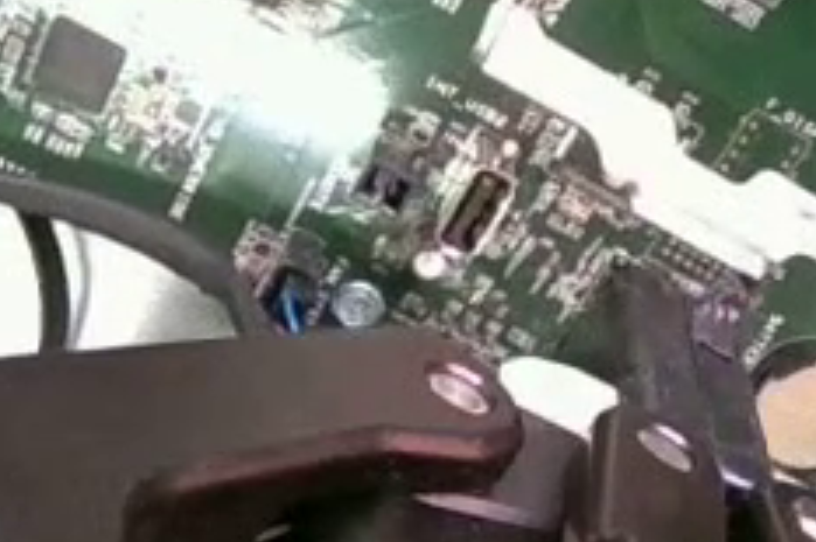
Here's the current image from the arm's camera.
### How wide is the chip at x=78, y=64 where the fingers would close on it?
0.5 inches

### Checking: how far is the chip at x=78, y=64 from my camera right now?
7.8 inches

